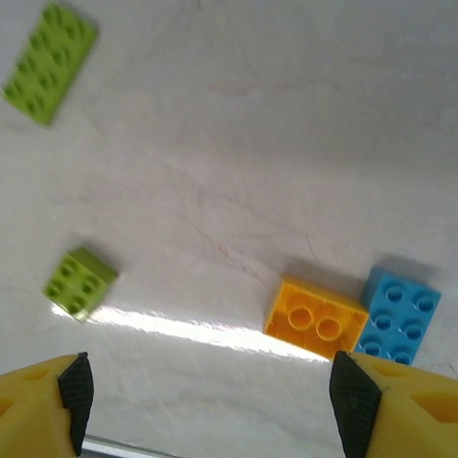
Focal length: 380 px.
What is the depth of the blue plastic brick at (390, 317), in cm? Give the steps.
Real size ≈ 3.1 cm
Opposite edges: (367, 309), (426, 329)
Apparent size = √((426 - 367)² + (329 - 309)²) = 62 px
Distance from the camera = focal length × real size / apparent size = 380 × 3.1 / 62 = 19.0 cm
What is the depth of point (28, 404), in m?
0.066
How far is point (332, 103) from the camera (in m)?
0.206
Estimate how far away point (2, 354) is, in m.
0.259
